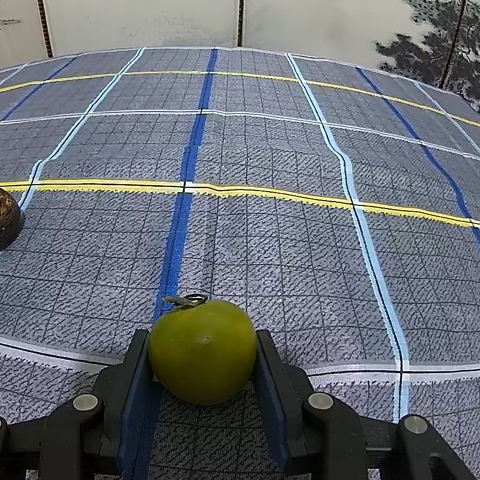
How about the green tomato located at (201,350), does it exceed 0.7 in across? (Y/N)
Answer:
Y
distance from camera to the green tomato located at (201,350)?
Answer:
3.8 in
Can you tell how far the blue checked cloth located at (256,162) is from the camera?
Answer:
8.1 in
